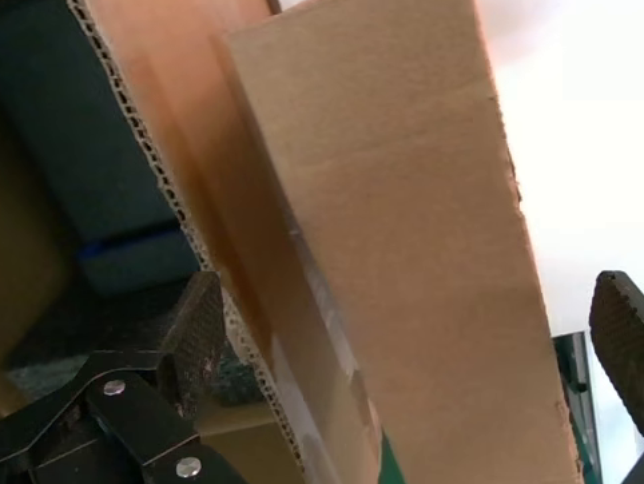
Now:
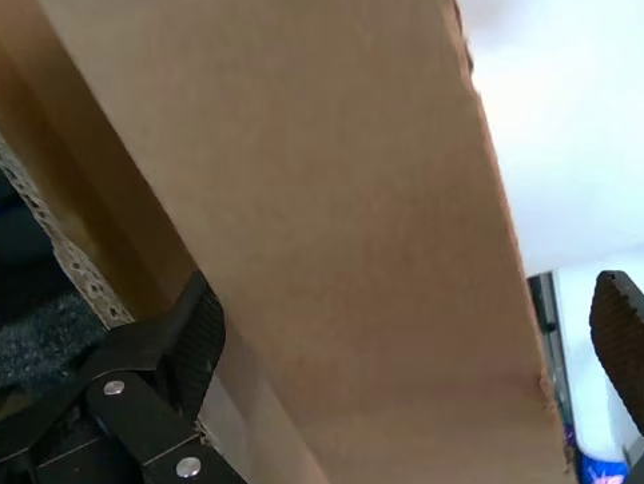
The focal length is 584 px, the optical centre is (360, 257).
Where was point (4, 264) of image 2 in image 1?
[99, 296]
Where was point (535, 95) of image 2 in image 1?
[566, 177]
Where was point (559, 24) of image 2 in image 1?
[588, 120]
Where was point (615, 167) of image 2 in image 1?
[638, 241]
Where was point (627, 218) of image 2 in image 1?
out of view
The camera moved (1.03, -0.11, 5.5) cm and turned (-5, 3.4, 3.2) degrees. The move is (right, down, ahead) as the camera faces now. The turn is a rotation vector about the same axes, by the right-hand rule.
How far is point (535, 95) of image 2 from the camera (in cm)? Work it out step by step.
Match in image 1: (566, 177)
Lens distortion: small
Corrected for the turn = (566, 177) rotated by (5, -3.4, -3.2) degrees = (525, 116)
Shift in y = 116 - 95 = 21 px
Pixels from centre = 116 - 257 = -141 px
Depth = (focal length * move down - pixels from centre * move ahead) / shift = (584 * (-0.11) - (-141) * 5.5) / 21 = (-64.24 - (-775.5)) / 21 = 711.26 / 21 = 33.9 cm
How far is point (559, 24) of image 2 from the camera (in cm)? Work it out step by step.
Match in image 1: (588, 120)
Lens distortion: small
Corrected for the turn = (588, 120) rotated by (5, -3.4, -3.2) degrees = (545, 57)
Shift in y = 57 - 24 = 33 px
Pixels from centre = 57 - 257 = -200 px
Depth = (focal length * move down - pixels from centre * move ahead) / shift = (584 * (-0.11) - (-200) * 5.5) / 33 = (-64.24 - (-1100)) / 33 = 1035.76 / 33 = 31.4 cm
